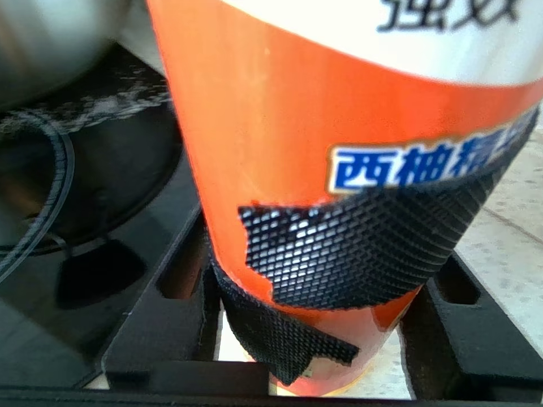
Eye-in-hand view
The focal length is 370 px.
farther of the spot at (439, 341) and the spot at (120, 299)	The spot at (120, 299).
the spot at (331, 302) range from camera	3 inches.
more distant: the spot at (479, 320) or the spot at (69, 189)	The spot at (69, 189).
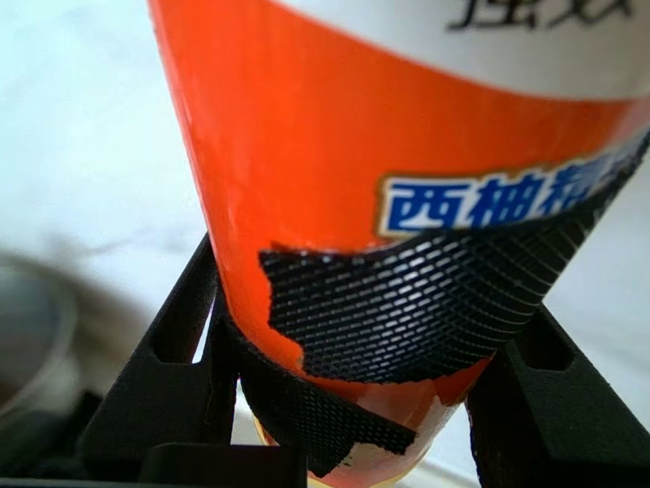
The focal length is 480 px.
farther of the orange-labelled bottle seen at (403, 119) and the spot at (290, 337)	The spot at (290, 337).
the spot at (637, 451) range from camera	3 inches.
more distant: the spot at (19, 396) or the spot at (450, 344)	The spot at (19, 396).
